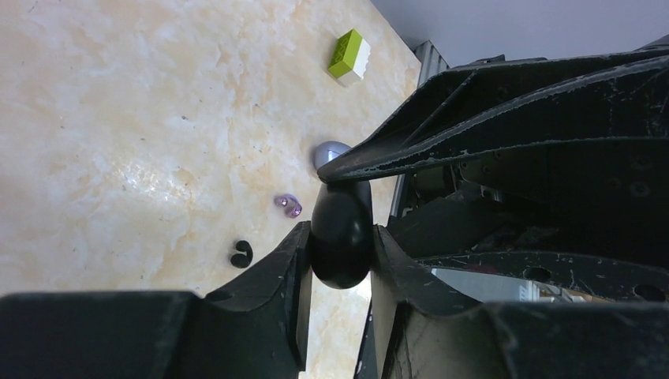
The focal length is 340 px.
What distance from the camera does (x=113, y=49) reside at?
289 mm

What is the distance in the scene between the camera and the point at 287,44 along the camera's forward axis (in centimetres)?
42.7

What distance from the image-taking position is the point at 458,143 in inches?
4.72

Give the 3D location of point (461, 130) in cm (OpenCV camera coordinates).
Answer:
(4.2, -2.0, 11.8)

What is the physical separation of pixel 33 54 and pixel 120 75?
55mm

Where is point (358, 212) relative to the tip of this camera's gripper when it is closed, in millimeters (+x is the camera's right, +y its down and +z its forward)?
(7, -11, -22)

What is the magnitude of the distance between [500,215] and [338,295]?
0.295 m

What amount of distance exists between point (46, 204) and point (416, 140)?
10.43 inches

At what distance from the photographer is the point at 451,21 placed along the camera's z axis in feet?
2.111

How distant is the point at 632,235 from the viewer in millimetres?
119

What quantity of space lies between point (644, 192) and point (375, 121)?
16.88 inches

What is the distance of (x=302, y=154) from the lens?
41.3cm

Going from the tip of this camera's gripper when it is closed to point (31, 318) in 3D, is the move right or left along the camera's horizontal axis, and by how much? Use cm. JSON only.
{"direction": "left", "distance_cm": 3.0}

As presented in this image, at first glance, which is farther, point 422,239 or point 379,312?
point 422,239

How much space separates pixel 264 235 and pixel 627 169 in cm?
30.7

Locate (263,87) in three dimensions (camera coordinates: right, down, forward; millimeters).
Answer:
(-87, -117, 390)

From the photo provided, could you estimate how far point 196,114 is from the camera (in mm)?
330

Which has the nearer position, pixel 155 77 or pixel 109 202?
pixel 109 202

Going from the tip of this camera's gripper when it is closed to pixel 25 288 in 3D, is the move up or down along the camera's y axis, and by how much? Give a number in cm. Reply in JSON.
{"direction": "down", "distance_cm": 4.7}

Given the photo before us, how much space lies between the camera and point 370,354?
43.3 cm

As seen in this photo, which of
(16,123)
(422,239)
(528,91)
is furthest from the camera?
(16,123)

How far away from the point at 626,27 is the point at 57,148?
80.9 centimetres

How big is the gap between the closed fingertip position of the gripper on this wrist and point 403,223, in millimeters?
39

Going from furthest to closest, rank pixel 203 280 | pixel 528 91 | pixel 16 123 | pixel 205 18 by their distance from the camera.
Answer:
pixel 205 18 > pixel 203 280 > pixel 16 123 > pixel 528 91

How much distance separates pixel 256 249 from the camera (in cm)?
35.0

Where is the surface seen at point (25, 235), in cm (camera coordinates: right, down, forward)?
(-21.6, 3.2, 23.2)

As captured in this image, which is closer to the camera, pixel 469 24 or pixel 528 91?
pixel 528 91
